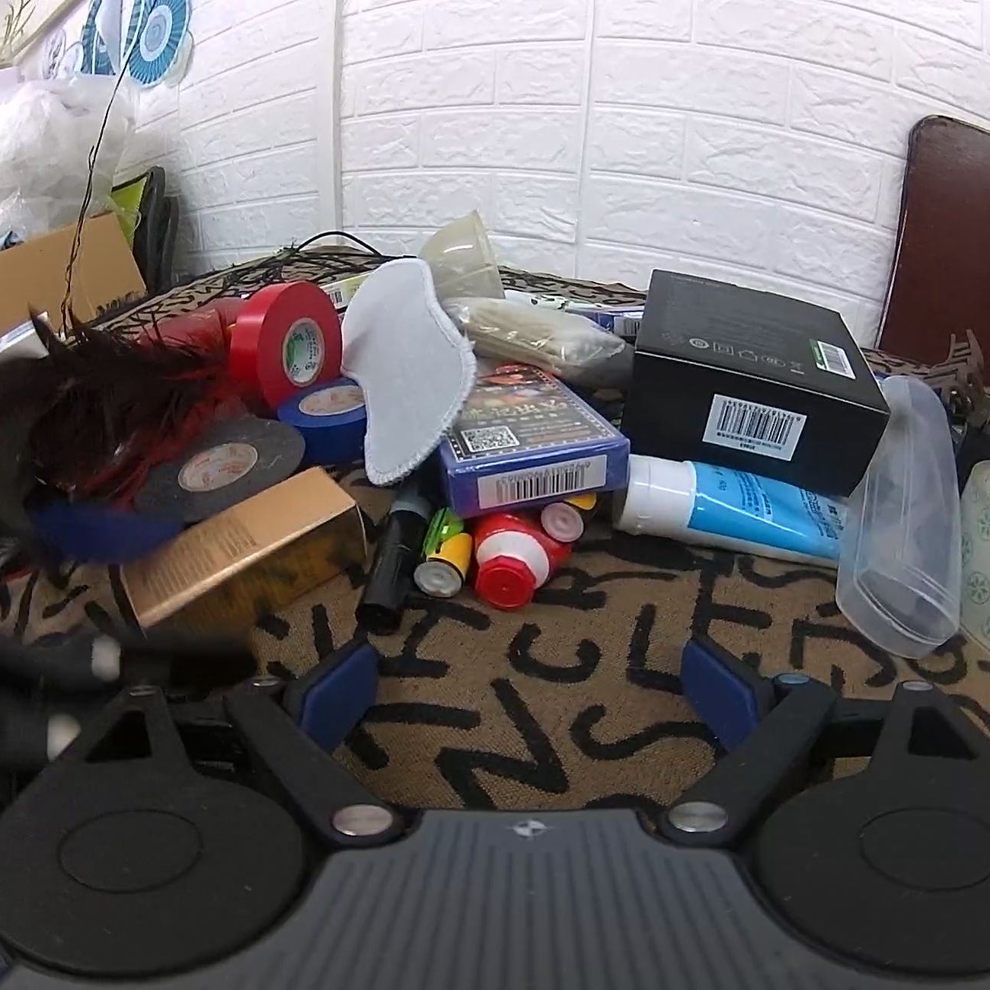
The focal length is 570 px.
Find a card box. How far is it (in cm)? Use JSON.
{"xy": [534, 449], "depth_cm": 17.1}
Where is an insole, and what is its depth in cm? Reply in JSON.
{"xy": [403, 381], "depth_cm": 22.2}
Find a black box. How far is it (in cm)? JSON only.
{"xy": [747, 381], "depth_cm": 18.5}
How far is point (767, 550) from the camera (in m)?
0.19
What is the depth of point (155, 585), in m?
0.14
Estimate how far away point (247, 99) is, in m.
0.56
